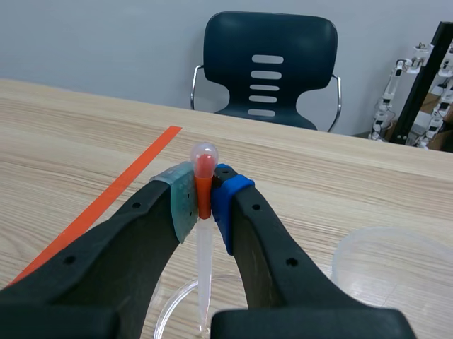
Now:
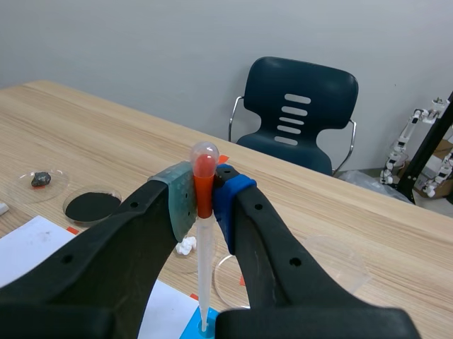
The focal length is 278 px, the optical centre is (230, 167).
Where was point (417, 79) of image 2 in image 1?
[396, 25]
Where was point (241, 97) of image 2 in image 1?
[200, 67]
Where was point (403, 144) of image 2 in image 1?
[389, 101]
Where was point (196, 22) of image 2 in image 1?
out of view
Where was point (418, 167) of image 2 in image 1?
[407, 124]
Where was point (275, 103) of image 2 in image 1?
[242, 68]
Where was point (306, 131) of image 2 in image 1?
[282, 97]
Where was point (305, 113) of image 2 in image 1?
[279, 75]
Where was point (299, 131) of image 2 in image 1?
[275, 99]
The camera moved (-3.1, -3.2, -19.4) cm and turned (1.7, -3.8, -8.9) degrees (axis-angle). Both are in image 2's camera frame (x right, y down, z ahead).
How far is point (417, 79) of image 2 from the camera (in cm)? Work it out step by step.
Same point in image 1: (396, 25)
Lens distortion: small
Without the rotation = (396, 25) rotated by (-1.7, 3.8, 8.9) degrees = (440, 59)
Parallax in x = 440 - 417 = 23 px
Pixels from centre = 440 - 230 = 210 px
Depth = (focal length × move right - pixels from centre × move ahead) / parallax = (278 × (-3.1) - 210 × (-19.4)) / 23 = (-861.8 - (-4074)) / 23 = 3212.2 / 23 = 139.7 cm
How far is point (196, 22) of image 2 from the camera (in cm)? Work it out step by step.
Same point in image 1: out of view, so can't triangulate
Depth by eye ≈ 103.1 cm
